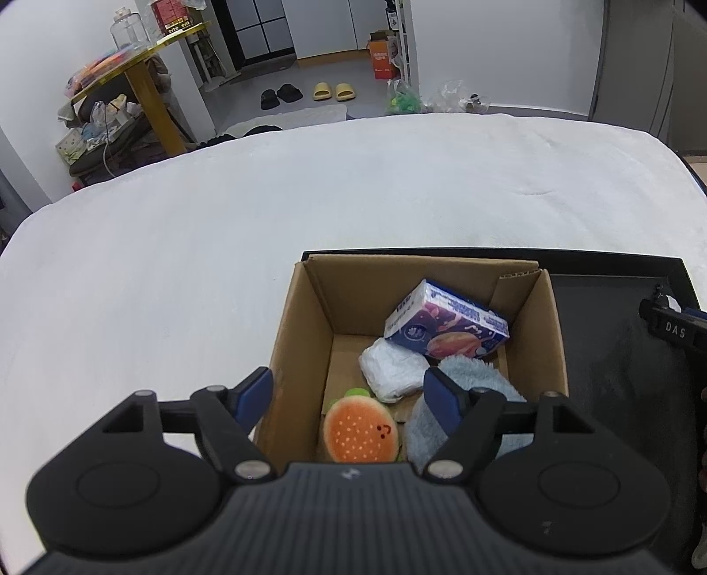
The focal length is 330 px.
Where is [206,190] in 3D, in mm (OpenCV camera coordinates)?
(-230, -167, 478)

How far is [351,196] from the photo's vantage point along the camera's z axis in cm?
40.1

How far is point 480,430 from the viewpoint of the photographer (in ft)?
0.24

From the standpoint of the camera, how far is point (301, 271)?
0.653 feet

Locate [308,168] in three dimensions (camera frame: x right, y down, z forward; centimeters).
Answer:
(-5.8, -18.3, 45.6)

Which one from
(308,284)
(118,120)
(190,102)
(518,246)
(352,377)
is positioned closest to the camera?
(308,284)

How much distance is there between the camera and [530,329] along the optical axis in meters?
0.18

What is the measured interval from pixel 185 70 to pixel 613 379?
1.96 meters

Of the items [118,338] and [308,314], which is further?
[118,338]

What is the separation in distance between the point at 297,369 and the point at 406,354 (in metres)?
0.08

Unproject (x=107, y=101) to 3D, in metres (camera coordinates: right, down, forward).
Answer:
(-1.108, -0.882, 1.004)

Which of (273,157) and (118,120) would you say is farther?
(118,120)

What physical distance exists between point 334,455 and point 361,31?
2.70 m

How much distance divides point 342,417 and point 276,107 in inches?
78.94

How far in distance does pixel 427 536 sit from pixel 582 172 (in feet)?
1.67

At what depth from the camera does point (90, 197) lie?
61.1 centimetres

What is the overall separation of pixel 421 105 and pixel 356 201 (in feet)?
3.81

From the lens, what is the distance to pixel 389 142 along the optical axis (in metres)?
0.46

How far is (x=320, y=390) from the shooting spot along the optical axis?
238mm

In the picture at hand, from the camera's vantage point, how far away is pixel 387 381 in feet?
0.70

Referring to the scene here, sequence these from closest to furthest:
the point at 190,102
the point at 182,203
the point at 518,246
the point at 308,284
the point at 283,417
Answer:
the point at 283,417, the point at 308,284, the point at 518,246, the point at 182,203, the point at 190,102

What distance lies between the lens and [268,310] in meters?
0.32

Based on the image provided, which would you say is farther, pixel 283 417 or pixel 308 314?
pixel 308 314
